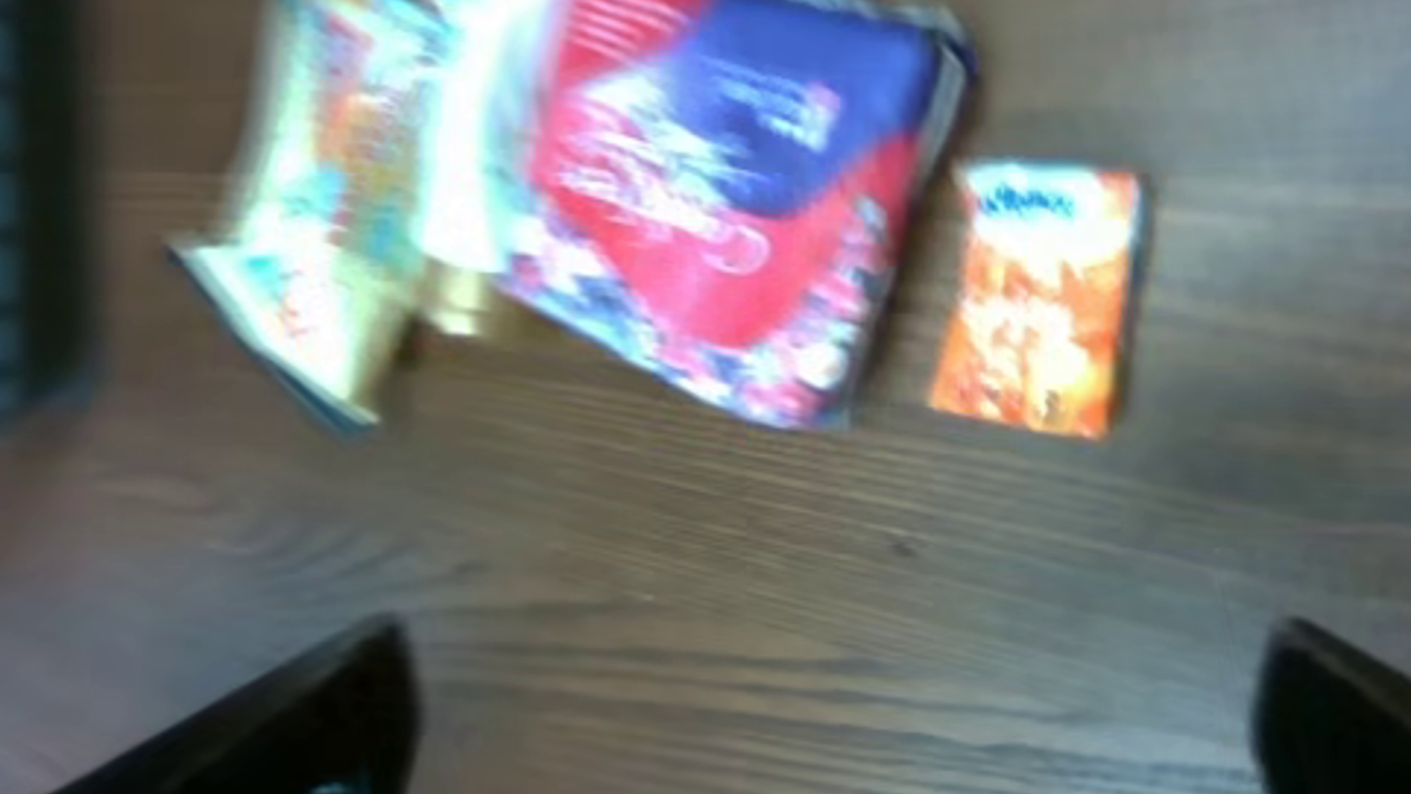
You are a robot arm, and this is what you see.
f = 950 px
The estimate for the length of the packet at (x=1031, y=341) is 73 mm.
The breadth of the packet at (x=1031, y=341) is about 44 mm.
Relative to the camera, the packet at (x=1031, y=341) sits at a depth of 263 mm.
